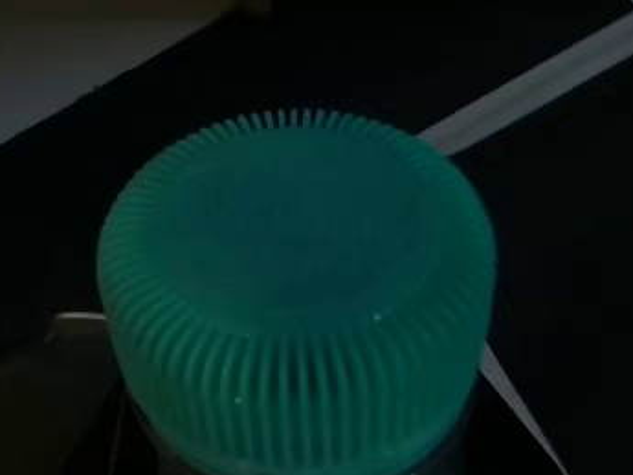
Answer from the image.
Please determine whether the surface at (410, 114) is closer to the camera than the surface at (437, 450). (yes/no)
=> no
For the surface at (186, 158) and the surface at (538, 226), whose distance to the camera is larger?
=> the surface at (538, 226)
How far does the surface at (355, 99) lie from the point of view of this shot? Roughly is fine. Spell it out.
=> sixty-one centimetres
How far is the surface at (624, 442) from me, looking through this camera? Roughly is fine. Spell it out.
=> sixty-three centimetres
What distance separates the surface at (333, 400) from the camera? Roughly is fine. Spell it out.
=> six centimetres
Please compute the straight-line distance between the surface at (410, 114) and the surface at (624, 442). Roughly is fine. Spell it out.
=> thirty-one centimetres
